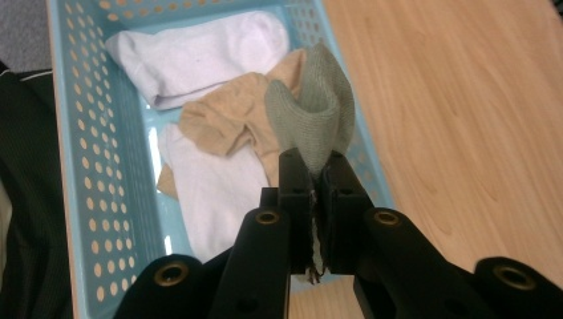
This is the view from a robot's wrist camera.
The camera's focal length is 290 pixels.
- depth from camera for the spot at (441, 283)
- 2.0 inches
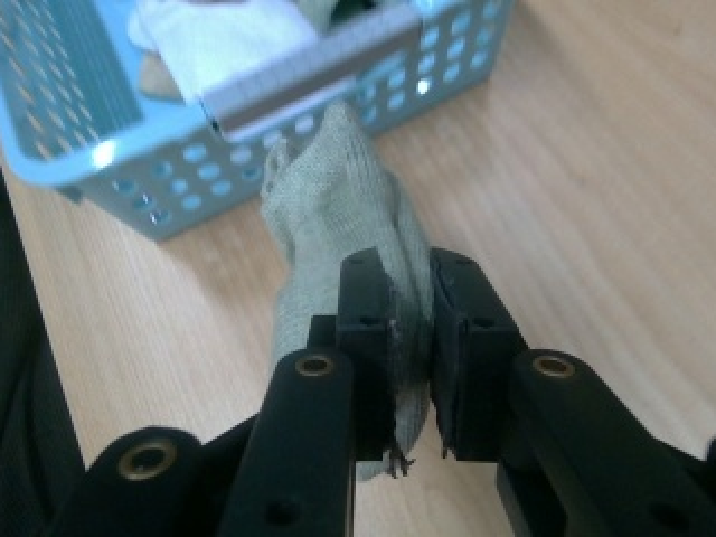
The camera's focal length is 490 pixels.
- depth from camera for the spot at (652, 406)
- 7.7 inches
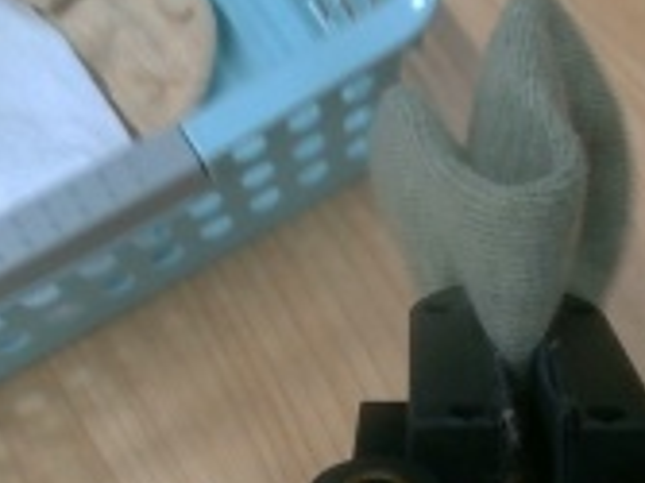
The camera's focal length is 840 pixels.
- depth from camera for the spot at (469, 67)
- 10.6 inches
